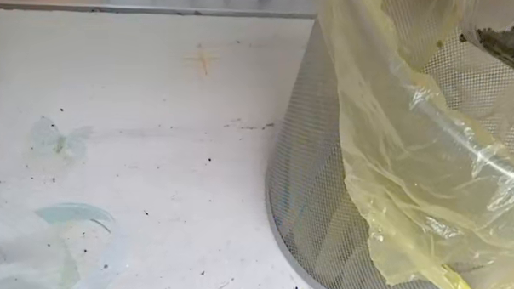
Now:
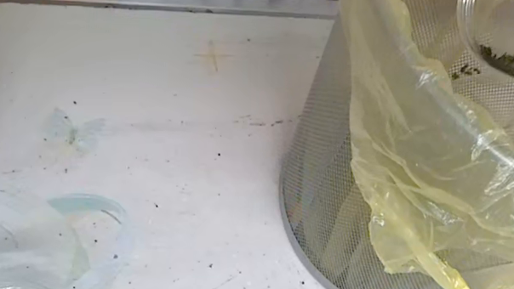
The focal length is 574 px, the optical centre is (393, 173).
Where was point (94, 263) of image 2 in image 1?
[83, 274]
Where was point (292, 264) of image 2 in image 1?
[284, 270]
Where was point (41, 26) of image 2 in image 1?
[26, 32]
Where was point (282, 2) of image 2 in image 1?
[271, 2]
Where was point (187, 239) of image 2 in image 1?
[178, 246]
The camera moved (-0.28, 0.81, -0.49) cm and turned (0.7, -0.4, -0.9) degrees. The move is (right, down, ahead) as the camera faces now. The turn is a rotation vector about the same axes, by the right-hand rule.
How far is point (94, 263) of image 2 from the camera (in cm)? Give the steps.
In image 1: (83, 274)
Lens distortion: small, but non-square pixels can throw off triangulation
Estimated depth: about 43.8 cm
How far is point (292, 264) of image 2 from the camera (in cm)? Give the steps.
In image 1: (284, 270)
Lens distortion: small, but non-square pixels can throw off triangulation
Estimated depth: about 50.0 cm
